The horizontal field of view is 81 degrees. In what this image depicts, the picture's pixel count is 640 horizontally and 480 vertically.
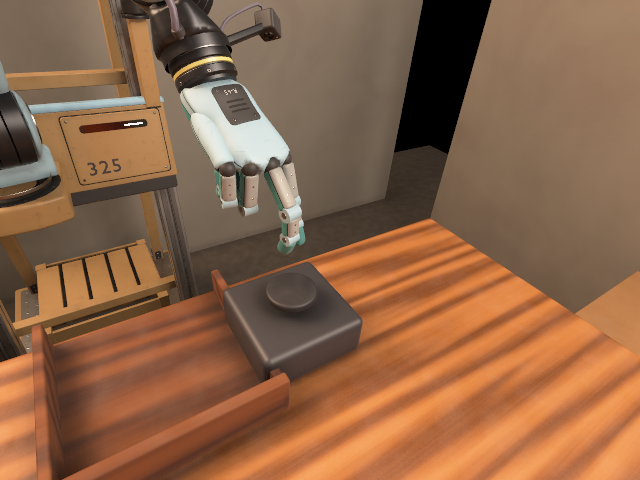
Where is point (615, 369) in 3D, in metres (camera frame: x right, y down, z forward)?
(0.431, 0.189, 0.549)

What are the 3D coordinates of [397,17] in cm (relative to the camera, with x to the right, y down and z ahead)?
(37.1, -106.4, 179.9)

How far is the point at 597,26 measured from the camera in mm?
1118

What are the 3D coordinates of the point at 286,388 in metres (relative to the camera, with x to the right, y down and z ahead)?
(-0.039, 0.171, 0.434)

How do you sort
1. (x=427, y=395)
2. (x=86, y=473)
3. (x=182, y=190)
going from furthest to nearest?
(x=182, y=190) > (x=427, y=395) > (x=86, y=473)

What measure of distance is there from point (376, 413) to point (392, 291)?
0.230m

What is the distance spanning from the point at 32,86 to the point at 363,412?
34.42 inches

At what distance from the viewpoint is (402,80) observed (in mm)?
2020

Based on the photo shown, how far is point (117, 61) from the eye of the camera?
1.012 meters

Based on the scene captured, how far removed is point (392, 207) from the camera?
2.376 meters

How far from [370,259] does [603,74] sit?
3.347 feet

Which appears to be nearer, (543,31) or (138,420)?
(138,420)

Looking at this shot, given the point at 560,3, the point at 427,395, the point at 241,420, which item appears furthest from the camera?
the point at 560,3

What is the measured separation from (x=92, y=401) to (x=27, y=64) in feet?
3.993

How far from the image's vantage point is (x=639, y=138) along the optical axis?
43.50 inches

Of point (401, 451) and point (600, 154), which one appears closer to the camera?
point (401, 451)

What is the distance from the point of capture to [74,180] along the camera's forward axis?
0.774 meters

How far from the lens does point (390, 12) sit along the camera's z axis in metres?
1.764

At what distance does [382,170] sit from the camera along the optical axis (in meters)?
2.309

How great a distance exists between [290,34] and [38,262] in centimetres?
137.9

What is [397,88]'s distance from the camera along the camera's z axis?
2030mm

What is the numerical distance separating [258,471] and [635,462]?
438mm

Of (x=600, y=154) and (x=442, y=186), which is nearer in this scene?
(x=600, y=154)
